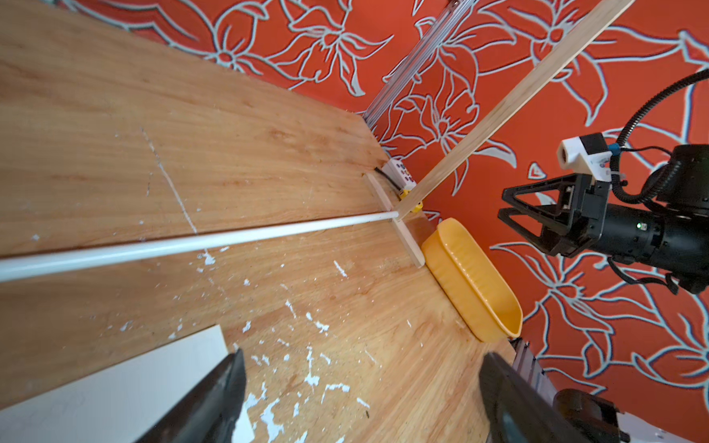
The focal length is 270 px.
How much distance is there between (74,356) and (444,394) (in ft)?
1.33

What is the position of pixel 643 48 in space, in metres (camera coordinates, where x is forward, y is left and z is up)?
(0.486, -0.555, 0.311)

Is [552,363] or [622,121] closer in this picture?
[622,121]

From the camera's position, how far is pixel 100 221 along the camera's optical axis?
0.25 metres

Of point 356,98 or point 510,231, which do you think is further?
point 356,98

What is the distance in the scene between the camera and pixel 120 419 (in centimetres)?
19.3

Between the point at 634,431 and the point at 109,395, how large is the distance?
552 millimetres

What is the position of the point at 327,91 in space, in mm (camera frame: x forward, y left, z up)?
(719, 70, 328)

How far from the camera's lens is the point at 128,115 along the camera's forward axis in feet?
1.06

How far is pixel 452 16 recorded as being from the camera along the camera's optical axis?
687 millimetres

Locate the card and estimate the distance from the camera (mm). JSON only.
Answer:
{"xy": [99, 397], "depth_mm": 192}

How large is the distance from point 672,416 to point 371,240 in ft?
2.20

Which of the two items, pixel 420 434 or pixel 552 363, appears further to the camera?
pixel 552 363

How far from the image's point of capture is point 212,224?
12.40 inches

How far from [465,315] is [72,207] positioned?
0.57 meters

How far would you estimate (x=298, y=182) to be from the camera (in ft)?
1.49

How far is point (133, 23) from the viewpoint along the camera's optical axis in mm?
419

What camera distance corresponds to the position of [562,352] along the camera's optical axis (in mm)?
616
